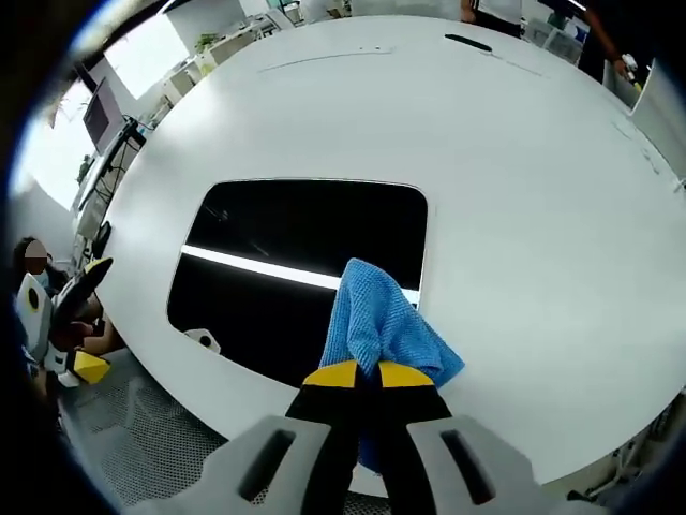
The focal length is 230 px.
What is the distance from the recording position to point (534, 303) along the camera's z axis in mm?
125

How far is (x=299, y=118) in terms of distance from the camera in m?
0.229

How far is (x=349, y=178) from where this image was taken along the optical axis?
18.0cm

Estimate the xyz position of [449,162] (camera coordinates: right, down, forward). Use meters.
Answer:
(0.082, -0.086, 0.172)

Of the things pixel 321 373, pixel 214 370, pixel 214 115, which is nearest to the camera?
pixel 321 373

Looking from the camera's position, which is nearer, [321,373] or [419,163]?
[321,373]

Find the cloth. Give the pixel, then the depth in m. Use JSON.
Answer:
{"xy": [375, 315], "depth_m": 0.113}

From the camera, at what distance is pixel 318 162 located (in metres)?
0.193

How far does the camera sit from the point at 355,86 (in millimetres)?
241

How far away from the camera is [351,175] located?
181mm

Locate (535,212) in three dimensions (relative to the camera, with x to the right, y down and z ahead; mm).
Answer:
(153, -41, 145)

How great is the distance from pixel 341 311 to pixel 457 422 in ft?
0.277

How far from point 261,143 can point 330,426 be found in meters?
0.275

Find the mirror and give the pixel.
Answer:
(289, 240)

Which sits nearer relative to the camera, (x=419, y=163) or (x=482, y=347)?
(x=482, y=347)

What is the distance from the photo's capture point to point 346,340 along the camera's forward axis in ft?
0.376

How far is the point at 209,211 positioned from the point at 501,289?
0.889ft

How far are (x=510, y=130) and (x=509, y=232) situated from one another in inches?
5.62

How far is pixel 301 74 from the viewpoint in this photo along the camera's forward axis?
0.288 metres
